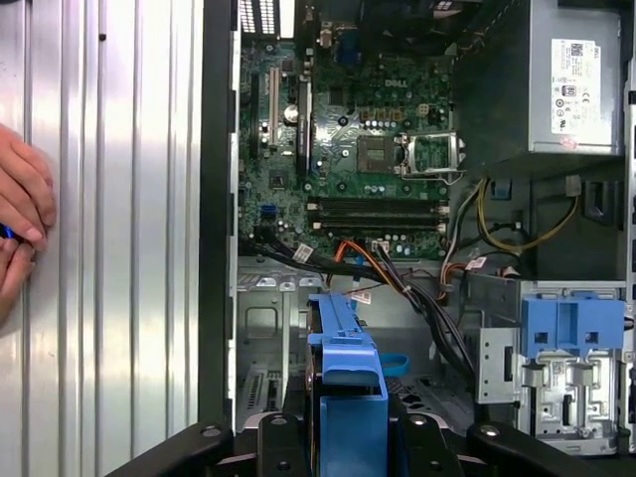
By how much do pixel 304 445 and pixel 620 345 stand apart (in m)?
0.329

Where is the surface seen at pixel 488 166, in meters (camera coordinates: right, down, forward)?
(0.170, -0.077, 0.387)

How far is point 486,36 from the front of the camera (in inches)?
15.32

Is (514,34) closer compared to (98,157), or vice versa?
(514,34)

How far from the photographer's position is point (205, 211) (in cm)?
28.4

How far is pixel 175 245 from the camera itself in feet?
1.489

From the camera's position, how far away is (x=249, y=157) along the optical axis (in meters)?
0.442

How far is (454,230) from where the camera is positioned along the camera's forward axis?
457mm

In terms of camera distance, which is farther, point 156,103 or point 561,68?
point 156,103

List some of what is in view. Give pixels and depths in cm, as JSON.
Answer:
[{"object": "ribbed table", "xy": [120, 249], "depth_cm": 45.0}, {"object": "blue bracket", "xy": [571, 322], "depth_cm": 31.4}]

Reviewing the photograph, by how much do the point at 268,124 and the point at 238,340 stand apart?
9.77 inches

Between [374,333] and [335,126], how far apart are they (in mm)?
248

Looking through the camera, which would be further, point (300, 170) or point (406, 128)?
point (406, 128)

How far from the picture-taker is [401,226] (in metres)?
0.451

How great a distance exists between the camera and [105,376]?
44.9 cm

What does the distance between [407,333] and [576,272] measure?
19.1cm

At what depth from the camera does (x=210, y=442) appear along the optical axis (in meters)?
0.102

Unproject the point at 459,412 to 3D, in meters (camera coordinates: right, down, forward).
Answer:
(0.142, 0.167, 0.386)
